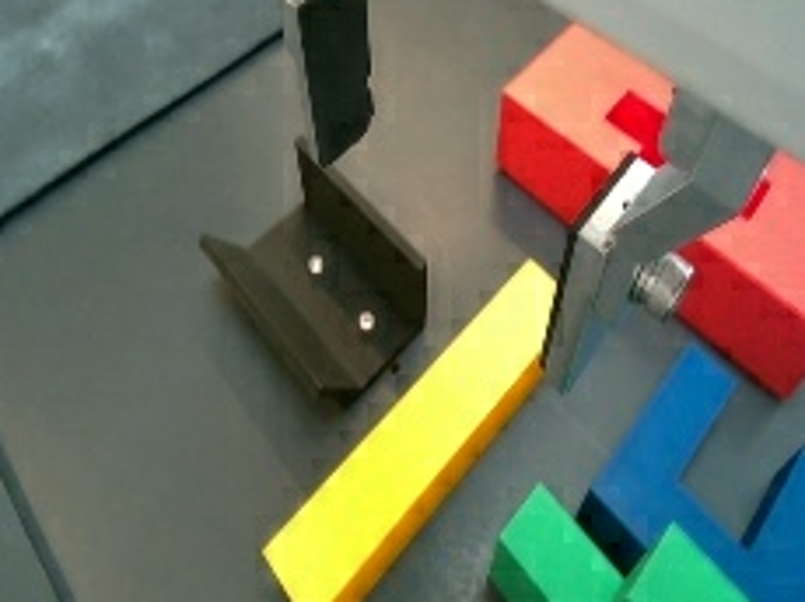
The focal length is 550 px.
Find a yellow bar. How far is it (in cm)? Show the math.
Position in the image: (337, 547)
Edges: (386, 418), (459, 479)
Span in the image = √((459 − 386)² + (479 − 418)²) = 95 px
Real span ≈ 4.8 cm
Depth = focal length × real span ÷ span in the image = 550 × 4.8 ÷ 95 = 27.8 cm
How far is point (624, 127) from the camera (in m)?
0.396
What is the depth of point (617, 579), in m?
0.245
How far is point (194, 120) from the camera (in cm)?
44.9
